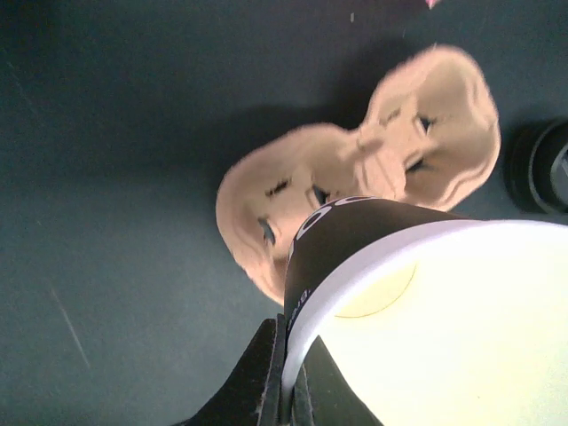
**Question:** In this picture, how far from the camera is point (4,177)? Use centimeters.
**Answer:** 19.9

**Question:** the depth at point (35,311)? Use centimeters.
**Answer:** 21.0

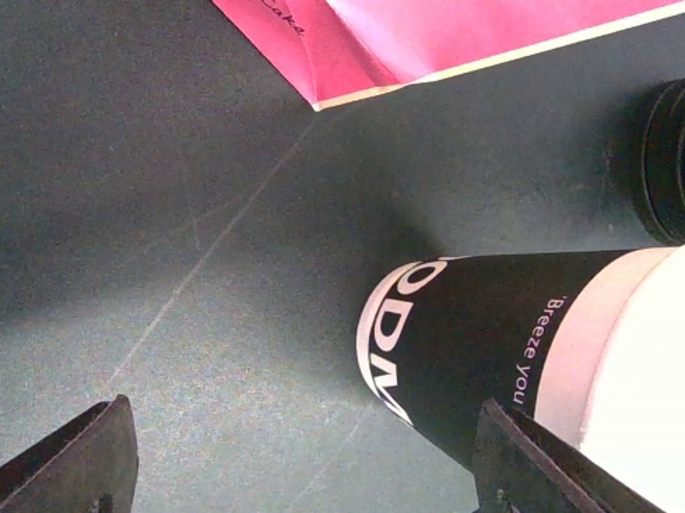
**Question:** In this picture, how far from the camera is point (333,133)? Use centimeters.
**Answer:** 20.1

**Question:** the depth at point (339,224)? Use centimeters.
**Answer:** 20.4

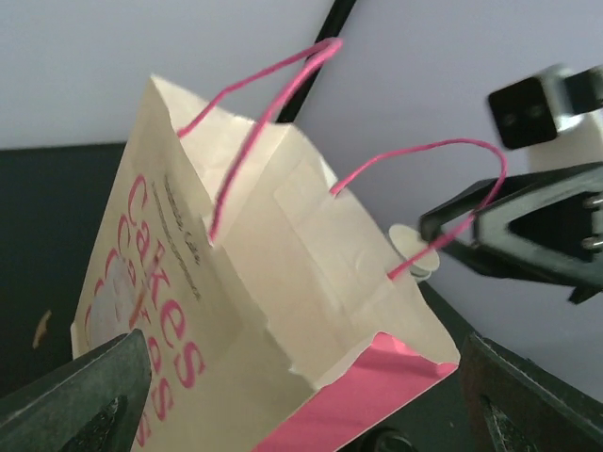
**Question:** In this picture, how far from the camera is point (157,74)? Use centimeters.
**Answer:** 58.2

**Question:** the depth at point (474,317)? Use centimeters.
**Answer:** 74.2

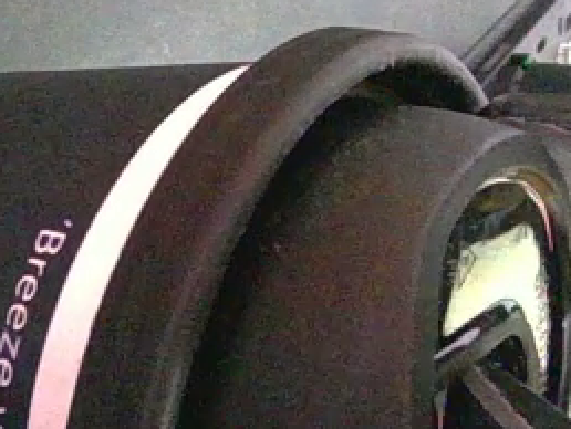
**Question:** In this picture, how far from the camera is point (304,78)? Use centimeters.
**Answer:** 8.5

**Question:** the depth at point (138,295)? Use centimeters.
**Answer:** 7.6

